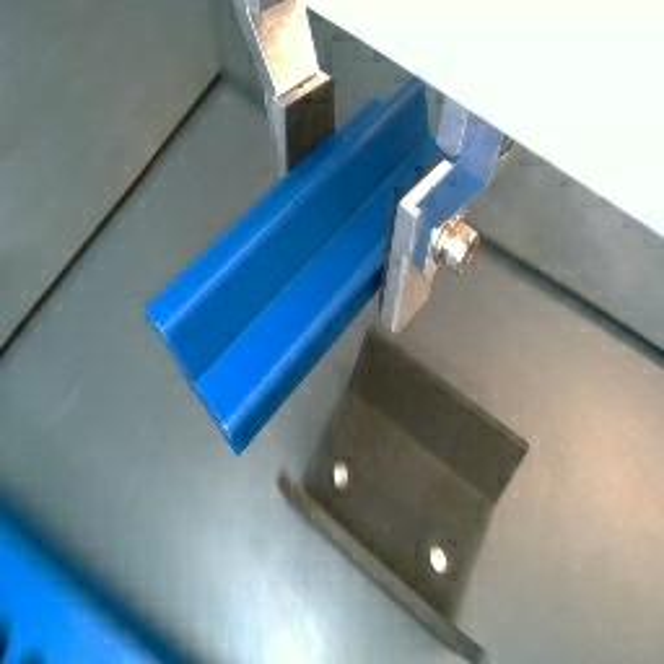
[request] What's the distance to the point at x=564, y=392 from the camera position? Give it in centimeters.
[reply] 30.6cm
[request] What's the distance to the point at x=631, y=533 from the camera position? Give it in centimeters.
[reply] 27.3cm
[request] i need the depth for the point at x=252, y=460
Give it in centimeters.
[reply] 29.8cm
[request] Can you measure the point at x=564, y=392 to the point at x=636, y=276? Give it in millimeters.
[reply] 86mm
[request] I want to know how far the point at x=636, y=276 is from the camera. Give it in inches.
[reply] 12.0in
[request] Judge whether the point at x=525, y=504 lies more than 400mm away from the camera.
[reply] no
